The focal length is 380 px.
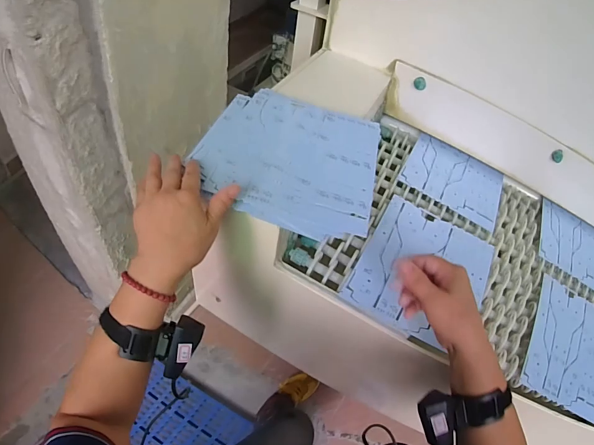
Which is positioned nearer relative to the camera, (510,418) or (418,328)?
(510,418)

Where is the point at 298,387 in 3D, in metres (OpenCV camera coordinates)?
(0.022, 0.562, 1.221)

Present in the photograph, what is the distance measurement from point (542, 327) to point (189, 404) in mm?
1067

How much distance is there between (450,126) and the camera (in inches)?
26.37

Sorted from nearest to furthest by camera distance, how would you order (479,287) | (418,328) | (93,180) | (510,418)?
(510,418) → (418,328) → (479,287) → (93,180)

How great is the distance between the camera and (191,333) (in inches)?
14.90

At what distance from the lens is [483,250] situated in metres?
0.561

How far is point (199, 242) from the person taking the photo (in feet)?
1.224

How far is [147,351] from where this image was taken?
0.348 m

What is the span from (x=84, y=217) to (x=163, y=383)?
2.410 ft

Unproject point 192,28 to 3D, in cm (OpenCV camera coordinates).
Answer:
(-19.7, -37.7, 65.7)

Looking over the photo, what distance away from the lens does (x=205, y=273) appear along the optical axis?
2.150ft

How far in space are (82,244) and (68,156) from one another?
39.8cm

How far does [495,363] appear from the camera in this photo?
33.8 centimetres

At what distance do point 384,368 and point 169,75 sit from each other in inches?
26.08

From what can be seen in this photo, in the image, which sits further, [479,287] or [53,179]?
[53,179]

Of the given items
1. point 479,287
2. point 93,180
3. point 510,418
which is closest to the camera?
point 510,418

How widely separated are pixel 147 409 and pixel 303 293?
0.935 meters

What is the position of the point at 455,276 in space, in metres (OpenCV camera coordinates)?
(0.163, 0.058, 0.366)

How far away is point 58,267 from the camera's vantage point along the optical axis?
54.33 inches

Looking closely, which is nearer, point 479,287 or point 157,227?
point 157,227

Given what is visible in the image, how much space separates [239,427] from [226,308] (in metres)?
0.690

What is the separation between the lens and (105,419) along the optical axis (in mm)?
313
